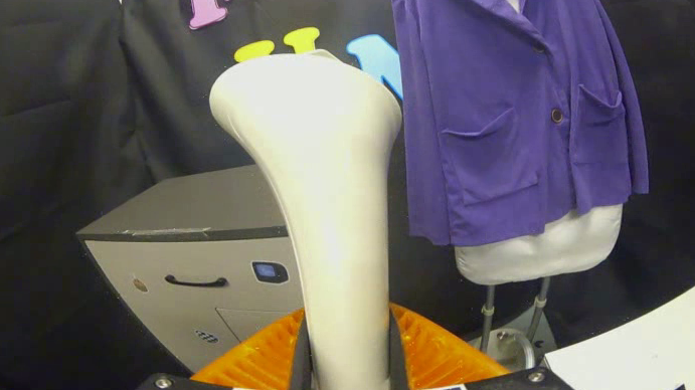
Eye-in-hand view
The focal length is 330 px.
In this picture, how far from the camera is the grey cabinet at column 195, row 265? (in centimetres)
Around 42.5 cm.
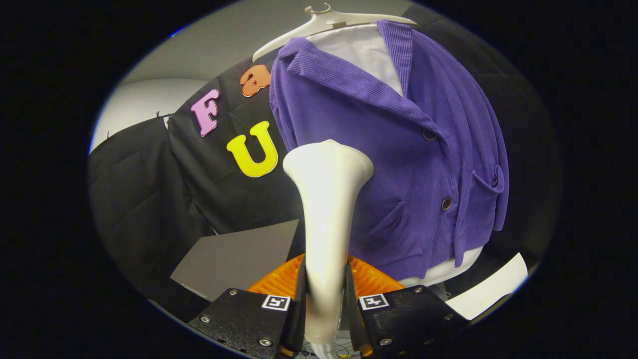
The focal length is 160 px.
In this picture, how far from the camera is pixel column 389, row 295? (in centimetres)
Around 6.1 cm.
